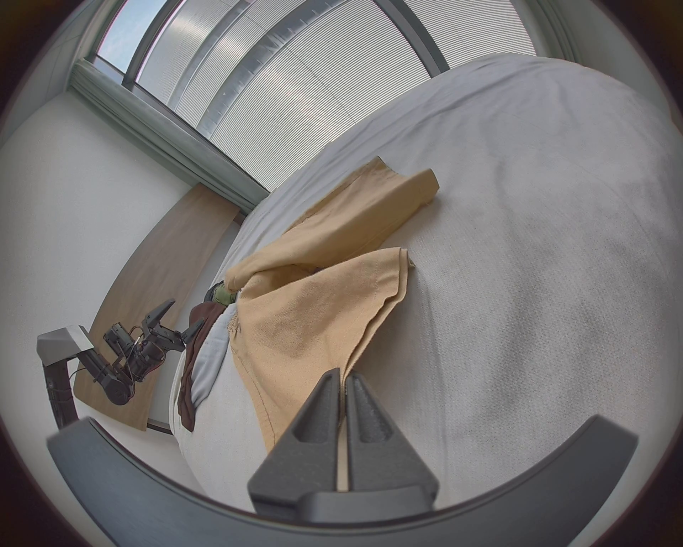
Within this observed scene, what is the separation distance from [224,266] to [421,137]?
3.256 ft

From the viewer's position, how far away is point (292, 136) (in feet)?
3.295

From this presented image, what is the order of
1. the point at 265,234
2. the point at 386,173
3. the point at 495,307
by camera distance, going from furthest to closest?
the point at 265,234 → the point at 386,173 → the point at 495,307

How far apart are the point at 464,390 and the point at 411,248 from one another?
0.140 meters

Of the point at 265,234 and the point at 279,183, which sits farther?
the point at 279,183

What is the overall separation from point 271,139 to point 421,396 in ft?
4.651

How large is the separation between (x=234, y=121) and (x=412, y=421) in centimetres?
155.4

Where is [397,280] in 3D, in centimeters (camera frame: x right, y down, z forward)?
(4.3, 0.5, 13.8)

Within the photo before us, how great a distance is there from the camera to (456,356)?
113 millimetres

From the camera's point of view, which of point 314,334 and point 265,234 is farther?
point 265,234

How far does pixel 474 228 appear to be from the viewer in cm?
14.7

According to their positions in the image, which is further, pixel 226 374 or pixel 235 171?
pixel 235 171

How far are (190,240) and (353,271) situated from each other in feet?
4.045

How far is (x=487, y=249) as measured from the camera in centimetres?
13.2

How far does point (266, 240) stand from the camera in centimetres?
56.3

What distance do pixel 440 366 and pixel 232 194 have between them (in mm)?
1507

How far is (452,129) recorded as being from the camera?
0.249 m

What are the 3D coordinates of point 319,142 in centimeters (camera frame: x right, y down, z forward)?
(-13.6, -83.9, 103.9)

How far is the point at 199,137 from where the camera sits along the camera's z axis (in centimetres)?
90.6

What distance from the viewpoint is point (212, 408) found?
0.296 m

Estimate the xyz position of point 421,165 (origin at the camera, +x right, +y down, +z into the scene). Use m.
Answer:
(0.125, -0.169, 0.251)

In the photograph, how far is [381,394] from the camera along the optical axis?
0.135 m

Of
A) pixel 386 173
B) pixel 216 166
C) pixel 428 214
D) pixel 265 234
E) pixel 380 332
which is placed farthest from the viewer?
pixel 216 166
